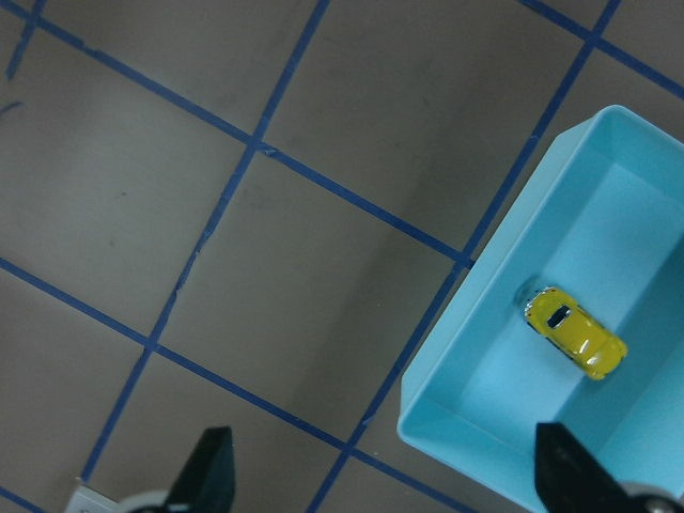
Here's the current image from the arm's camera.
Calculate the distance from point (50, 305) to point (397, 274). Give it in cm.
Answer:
36.8 centimetres.
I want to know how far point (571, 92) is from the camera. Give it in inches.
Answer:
18.3 inches.
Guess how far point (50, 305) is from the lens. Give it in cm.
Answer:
52.4 centimetres.
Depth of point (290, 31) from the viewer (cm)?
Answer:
47.0 centimetres.
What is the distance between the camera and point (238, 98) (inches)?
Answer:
19.0 inches.
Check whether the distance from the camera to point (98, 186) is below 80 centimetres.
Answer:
Yes.
